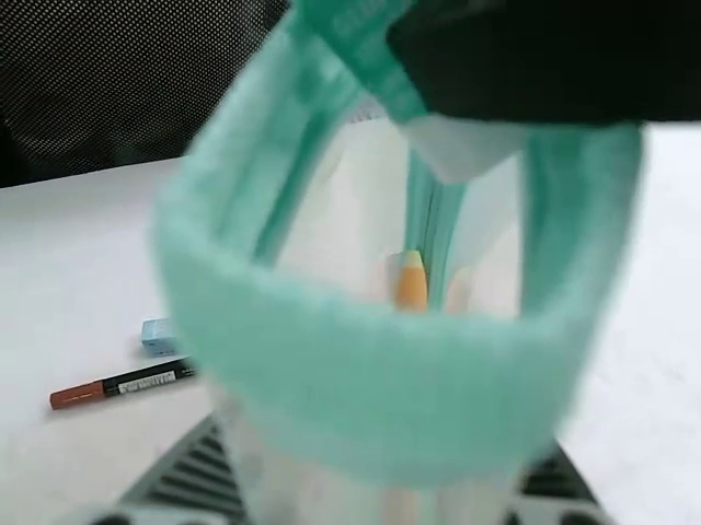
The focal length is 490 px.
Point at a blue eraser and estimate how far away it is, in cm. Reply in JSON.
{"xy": [159, 334], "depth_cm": 28.6}
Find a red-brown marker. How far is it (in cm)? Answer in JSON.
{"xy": [126, 383], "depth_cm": 26.8}
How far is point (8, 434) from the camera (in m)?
0.248
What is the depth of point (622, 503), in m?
0.232
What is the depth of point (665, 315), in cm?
33.0
